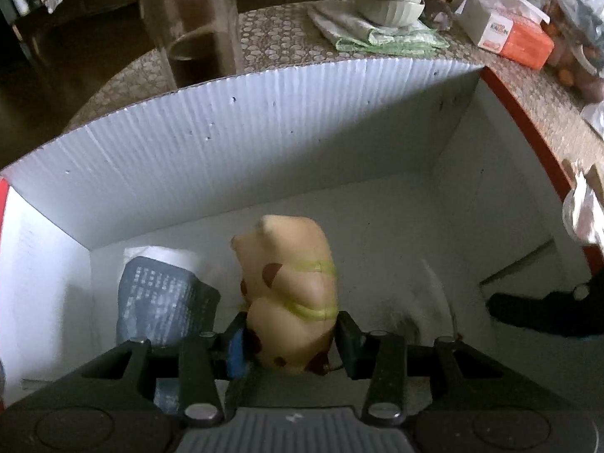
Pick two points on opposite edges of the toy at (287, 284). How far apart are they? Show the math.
Physical size ≈ 7.2 cm
Opposite edges: (274, 215), (305, 370)
Apparent size = √((305 - 274)² + (370 - 215)²) = 158 px
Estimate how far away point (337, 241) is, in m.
0.205
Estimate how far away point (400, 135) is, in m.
0.180
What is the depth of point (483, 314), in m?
0.184
